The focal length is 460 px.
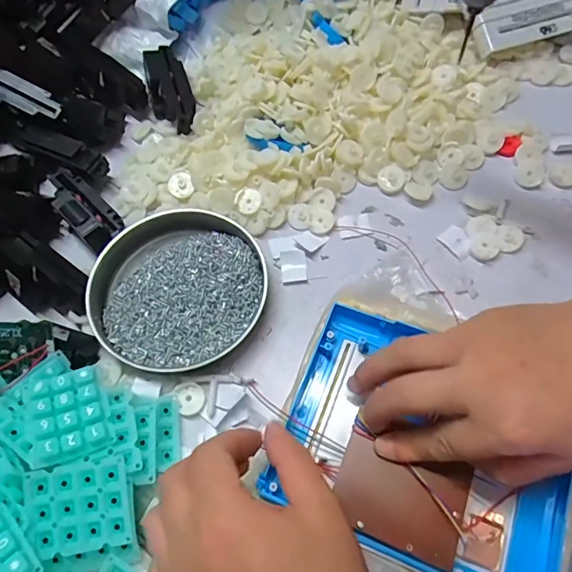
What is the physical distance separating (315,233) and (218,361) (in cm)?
13.5

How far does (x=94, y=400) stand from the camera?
307 mm

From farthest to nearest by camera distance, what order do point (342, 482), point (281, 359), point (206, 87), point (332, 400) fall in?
point (206, 87), point (281, 359), point (332, 400), point (342, 482)

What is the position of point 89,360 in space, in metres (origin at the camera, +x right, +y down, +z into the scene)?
(-0.147, 0.056, 0.346)

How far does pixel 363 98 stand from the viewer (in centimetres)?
41.7

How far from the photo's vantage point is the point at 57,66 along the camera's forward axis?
44.1 cm

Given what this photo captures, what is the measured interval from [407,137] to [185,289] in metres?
0.236

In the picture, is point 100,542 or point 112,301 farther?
point 112,301

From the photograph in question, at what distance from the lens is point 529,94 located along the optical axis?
0.440 m

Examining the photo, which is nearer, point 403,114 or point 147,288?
point 147,288

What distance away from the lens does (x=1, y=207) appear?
39.2 cm

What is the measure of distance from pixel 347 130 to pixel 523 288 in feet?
0.647

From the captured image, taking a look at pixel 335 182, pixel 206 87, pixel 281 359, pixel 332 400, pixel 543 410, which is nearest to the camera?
pixel 543 410

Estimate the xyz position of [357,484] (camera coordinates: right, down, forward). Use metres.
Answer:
(0.042, 0.117, 0.272)

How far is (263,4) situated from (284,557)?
516 mm

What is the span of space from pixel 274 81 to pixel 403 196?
0.535 ft

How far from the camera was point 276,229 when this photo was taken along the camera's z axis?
400 millimetres

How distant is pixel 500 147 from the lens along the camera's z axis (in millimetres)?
412

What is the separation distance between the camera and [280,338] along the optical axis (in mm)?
357

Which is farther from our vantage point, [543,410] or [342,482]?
[342,482]

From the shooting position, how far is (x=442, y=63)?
44.8cm

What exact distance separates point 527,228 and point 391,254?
4.38 inches

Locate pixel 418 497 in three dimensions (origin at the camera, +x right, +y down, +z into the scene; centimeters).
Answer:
(7.6, 12.1, 26.3)
